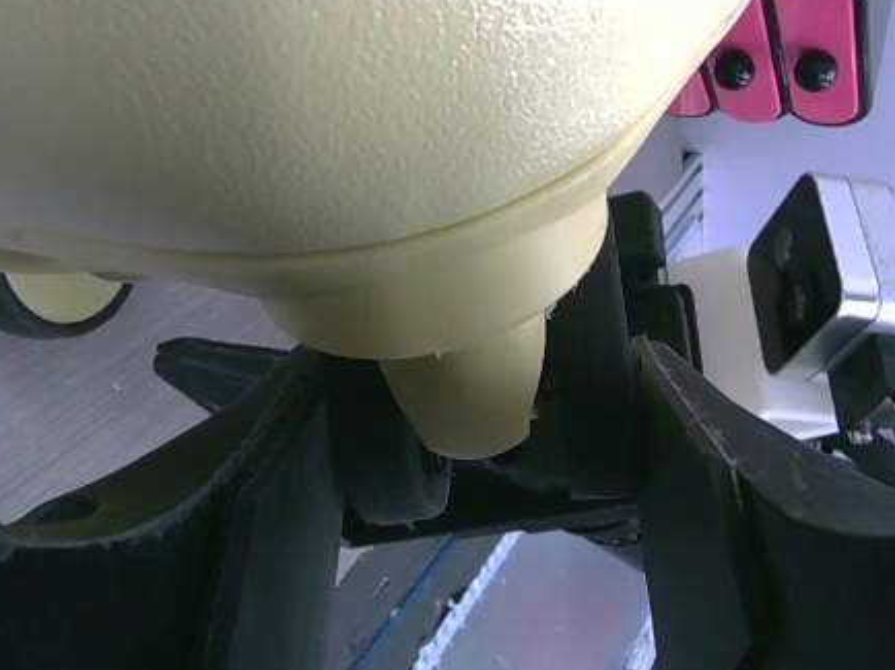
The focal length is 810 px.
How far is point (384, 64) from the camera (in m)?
0.067
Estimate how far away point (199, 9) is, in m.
0.060
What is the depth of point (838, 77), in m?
0.598
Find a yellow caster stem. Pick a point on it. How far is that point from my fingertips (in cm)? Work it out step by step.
Where the fingertips would meet: at (488, 343), depth ≈ 14.9 cm
Yellow caster stem: at (465, 384), depth ≈ 11.3 cm
Ahead = object depth - fingertip depth = 11.3 - 14.9 = -3.6 cm
Right of the fingertips ≈ -0.2 cm
Down from the fingertips ≈ 0.1 cm
Straight-line distance = √(ahead² + right² + down²) = √((-3.6)² + (-0.2)² + 0.1²) = 3.6 cm
